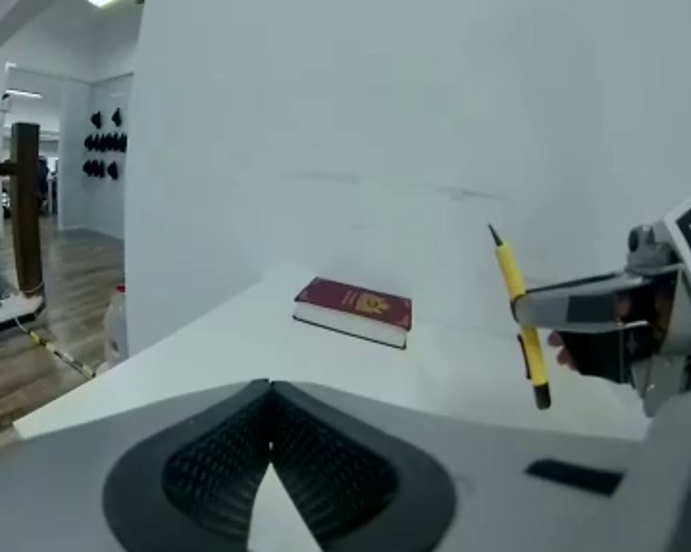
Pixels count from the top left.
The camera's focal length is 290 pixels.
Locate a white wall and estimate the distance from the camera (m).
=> [376, 112], 0.59 meters
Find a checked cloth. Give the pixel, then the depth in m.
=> This photo doesn't show any checked cloth.
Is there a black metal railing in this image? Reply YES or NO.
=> NO.
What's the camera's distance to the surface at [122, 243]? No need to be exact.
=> About 3.17 meters from the camera.
